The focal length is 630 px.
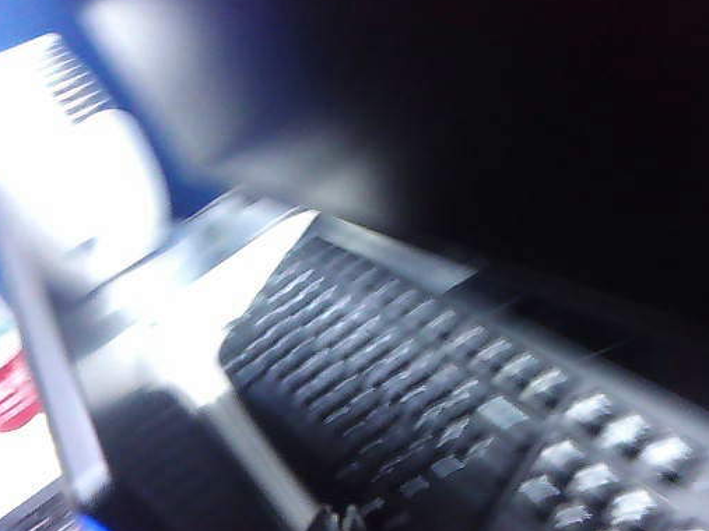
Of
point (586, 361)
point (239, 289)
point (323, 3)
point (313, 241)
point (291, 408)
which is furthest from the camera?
point (239, 289)

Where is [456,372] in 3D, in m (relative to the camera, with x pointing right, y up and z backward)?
(0.057, -0.059, -0.349)

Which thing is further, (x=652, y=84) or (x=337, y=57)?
(x=337, y=57)

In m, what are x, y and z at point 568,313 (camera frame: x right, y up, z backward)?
(0.113, -0.026, -0.330)

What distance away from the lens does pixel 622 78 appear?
16.2 cm

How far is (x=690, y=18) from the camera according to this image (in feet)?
0.46

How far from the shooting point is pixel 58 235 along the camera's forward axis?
63.8 centimetres

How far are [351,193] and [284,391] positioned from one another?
6.61 inches

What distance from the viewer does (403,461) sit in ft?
1.12

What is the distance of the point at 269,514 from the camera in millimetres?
351

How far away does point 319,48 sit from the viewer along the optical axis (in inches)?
10.28

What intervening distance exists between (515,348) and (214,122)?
9.10 inches

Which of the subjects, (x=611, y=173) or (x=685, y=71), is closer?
(x=685, y=71)

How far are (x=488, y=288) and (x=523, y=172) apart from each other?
6.35 inches

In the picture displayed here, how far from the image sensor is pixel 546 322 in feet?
1.09

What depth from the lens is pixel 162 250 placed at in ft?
2.38

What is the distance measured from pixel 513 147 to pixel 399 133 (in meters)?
0.06

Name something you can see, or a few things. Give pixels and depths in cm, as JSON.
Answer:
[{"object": "separate black keyboard", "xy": [499, 410], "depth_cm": 31.8}]
